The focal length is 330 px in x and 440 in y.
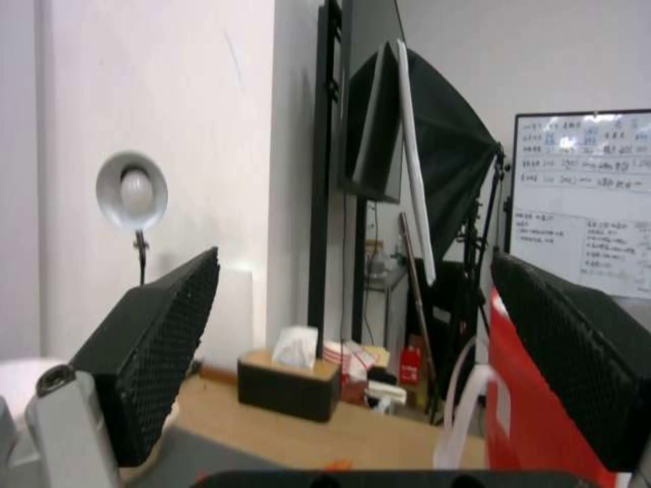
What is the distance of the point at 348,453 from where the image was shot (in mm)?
644

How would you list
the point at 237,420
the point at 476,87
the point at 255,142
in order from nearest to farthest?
the point at 237,420 < the point at 255,142 < the point at 476,87

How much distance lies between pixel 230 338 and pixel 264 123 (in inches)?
17.14

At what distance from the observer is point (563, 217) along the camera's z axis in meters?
2.105

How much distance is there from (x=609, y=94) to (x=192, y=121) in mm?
2568

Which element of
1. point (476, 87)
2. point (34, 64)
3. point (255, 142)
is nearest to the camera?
point (255, 142)

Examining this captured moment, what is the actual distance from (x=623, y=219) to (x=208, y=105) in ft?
7.955

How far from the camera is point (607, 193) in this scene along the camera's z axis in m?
2.023

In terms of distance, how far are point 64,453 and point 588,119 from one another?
8.845ft

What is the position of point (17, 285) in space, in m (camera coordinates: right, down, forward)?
(-1.025, 0.099, 1.085)

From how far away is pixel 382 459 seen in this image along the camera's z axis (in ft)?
2.076

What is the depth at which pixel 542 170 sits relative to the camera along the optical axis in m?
2.138

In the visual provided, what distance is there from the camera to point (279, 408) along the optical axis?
2.475 feet

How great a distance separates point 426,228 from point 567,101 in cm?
175.0

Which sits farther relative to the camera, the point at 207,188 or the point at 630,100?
the point at 630,100

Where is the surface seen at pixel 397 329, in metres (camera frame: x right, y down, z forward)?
(0.509, 0.448, 2.339)

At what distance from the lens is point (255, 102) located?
861mm

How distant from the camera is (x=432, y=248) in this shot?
48.96 inches

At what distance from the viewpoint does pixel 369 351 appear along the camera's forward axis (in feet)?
4.558

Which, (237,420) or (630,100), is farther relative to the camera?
(630,100)

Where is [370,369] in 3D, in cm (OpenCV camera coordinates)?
(17.6, 37.1, 130.6)

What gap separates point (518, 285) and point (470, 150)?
1295 mm

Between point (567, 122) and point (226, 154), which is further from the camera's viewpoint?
point (567, 122)
